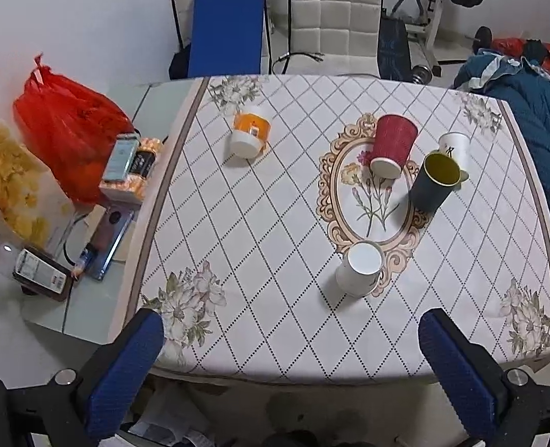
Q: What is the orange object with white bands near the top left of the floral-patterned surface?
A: It is a cup that looks like a disposable one, standing upside down.
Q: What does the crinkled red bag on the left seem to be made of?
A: It seems to be made of thin plastic.
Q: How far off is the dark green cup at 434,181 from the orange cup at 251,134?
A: ~34.7 cm
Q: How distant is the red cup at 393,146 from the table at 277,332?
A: ~39.2 cm
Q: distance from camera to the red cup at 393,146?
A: ~54.4 cm
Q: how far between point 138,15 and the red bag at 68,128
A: ~63.9 cm
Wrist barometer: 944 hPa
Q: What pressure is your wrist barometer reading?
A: 944 hPa
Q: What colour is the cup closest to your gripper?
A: White
